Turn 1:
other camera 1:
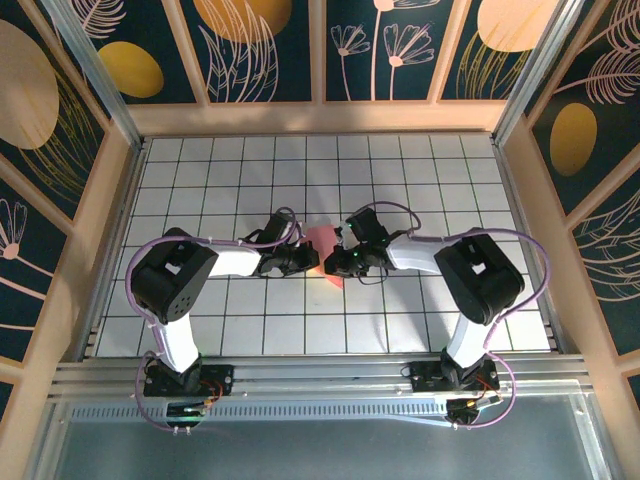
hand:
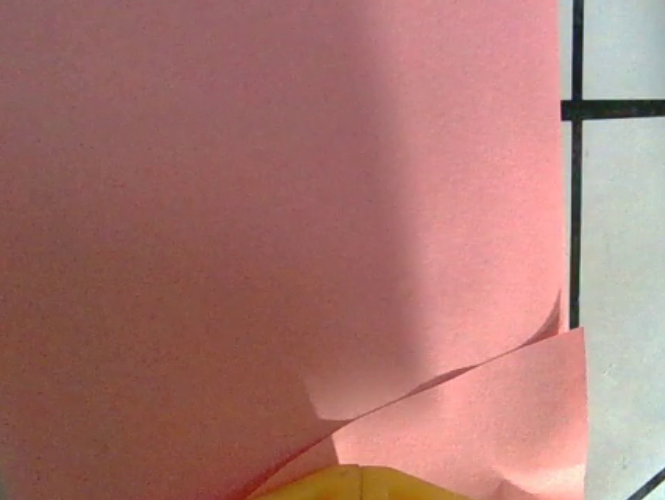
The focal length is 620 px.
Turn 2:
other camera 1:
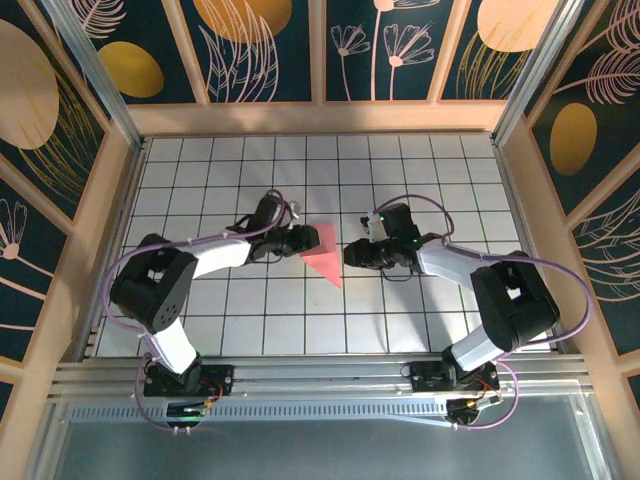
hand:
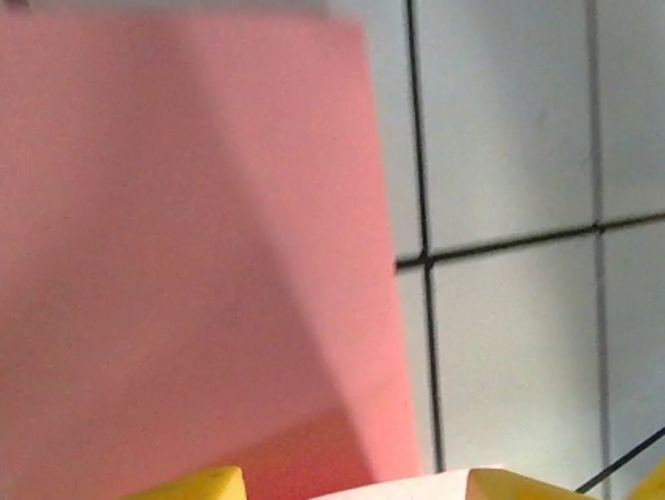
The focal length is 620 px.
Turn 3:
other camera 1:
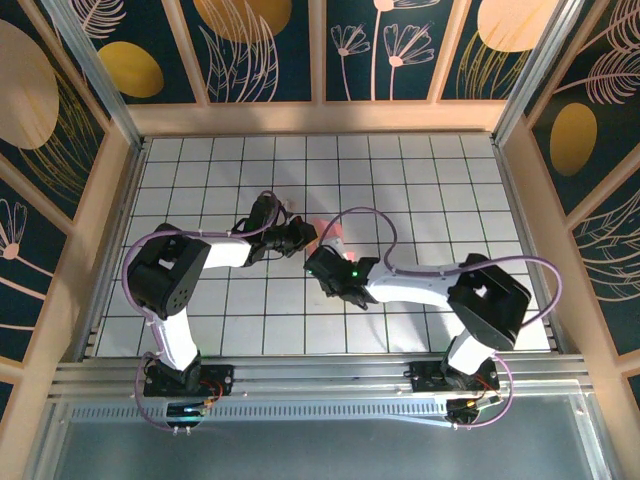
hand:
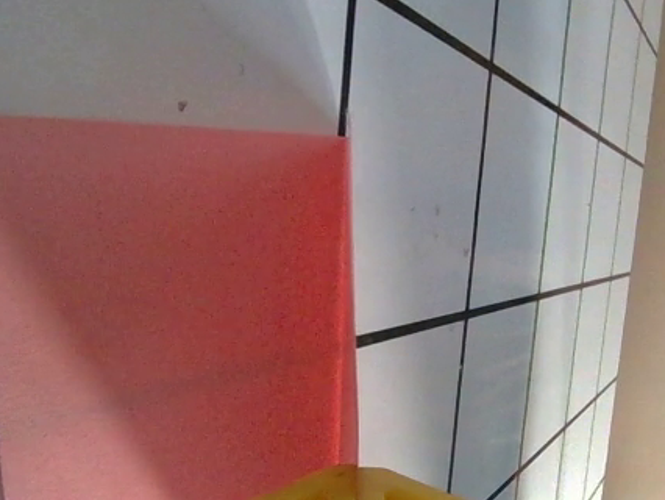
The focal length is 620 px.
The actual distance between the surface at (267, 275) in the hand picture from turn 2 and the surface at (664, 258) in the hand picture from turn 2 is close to 22 centimetres.
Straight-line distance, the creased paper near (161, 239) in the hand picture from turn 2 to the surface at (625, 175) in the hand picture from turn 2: 20 centimetres.
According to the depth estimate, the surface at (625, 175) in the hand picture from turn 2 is 25 centimetres from the camera.
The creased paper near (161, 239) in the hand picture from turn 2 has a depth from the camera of 13 centimetres.
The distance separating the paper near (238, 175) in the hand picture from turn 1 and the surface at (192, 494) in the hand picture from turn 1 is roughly 4 centimetres.
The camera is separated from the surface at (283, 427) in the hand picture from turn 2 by 14 centimetres.
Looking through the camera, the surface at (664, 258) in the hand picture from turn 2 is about 28 centimetres away.
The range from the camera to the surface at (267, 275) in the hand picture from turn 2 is 14 centimetres.
